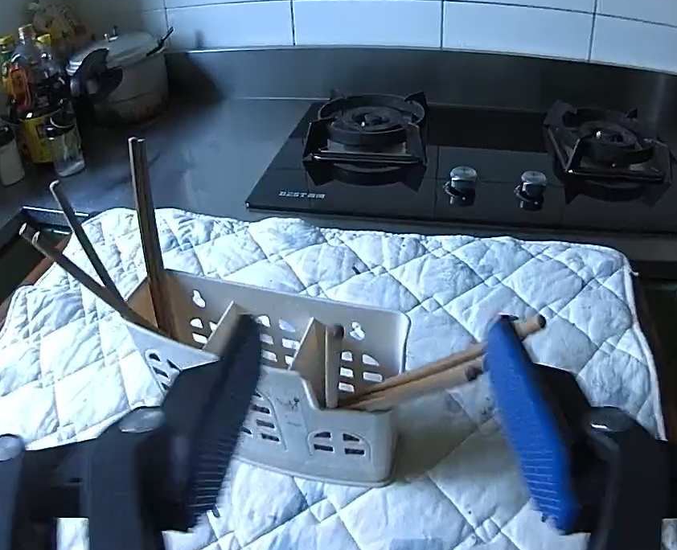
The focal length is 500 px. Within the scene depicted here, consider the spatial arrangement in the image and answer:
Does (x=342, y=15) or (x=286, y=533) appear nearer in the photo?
(x=286, y=533)

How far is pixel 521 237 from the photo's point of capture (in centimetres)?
63.5

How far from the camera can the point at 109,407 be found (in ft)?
1.405

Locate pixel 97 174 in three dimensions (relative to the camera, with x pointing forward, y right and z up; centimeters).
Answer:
(84.1, -45.5, 17.3)

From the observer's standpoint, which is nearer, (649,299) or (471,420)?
(471,420)

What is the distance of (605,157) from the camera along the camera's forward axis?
72.3 centimetres

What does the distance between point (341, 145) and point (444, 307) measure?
1.346 feet

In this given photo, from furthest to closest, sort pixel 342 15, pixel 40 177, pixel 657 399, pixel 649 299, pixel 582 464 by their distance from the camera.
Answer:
pixel 342 15
pixel 40 177
pixel 649 299
pixel 657 399
pixel 582 464

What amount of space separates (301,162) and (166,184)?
0.235 metres

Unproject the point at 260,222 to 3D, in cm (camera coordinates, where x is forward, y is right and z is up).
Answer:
(65.5, -10.4, 6.9)

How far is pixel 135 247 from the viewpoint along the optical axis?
24.49 inches

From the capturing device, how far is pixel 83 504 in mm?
70

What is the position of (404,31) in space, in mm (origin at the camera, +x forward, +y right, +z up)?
(945, 135, 508)

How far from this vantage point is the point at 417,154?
78.2 centimetres

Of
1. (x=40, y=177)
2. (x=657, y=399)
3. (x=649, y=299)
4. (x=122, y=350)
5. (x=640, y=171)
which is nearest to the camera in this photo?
(x=657, y=399)

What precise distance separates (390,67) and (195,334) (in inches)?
31.42

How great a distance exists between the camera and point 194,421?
0.084 meters

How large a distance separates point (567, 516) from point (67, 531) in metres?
0.406

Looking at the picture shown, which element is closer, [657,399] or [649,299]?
[657,399]

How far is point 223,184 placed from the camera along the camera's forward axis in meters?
0.785

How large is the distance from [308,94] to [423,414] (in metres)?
0.841

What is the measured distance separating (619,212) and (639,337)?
0.954 ft

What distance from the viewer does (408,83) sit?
993 millimetres
